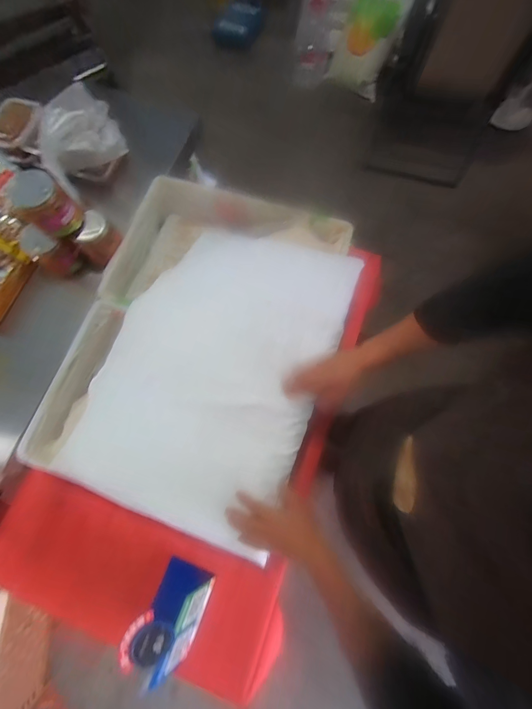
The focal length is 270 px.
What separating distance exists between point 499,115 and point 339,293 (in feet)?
7.682

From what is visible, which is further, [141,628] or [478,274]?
[478,274]

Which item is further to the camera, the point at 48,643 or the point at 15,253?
the point at 48,643

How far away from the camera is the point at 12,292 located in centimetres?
75.9

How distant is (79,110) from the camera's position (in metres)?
0.685

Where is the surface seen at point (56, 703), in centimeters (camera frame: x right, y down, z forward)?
(-87.4, 145.9, 113.8)

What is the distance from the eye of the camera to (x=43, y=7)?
3.339 ft

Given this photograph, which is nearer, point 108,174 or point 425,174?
point 108,174

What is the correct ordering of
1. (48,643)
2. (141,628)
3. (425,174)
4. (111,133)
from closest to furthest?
(141,628) → (111,133) → (48,643) → (425,174)

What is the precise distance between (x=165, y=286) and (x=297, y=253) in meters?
0.350

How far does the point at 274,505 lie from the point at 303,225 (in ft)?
2.373

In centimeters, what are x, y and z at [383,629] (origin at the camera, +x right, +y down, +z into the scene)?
(16.1, 37.8, 37.5)

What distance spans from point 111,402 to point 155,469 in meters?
0.189

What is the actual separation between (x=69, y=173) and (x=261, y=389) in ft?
2.579

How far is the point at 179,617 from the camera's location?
1.889ft

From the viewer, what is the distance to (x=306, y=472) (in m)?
0.570

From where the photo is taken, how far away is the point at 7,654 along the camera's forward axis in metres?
1.022

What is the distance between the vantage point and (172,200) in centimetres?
83.3

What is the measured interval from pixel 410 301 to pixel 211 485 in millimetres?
1481

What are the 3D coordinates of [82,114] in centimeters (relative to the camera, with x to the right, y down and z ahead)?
(-46.0, -60.2, 68.2)

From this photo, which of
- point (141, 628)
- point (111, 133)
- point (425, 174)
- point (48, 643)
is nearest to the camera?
point (141, 628)

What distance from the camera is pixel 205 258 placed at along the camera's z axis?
2.268 ft

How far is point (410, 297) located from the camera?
1566 millimetres
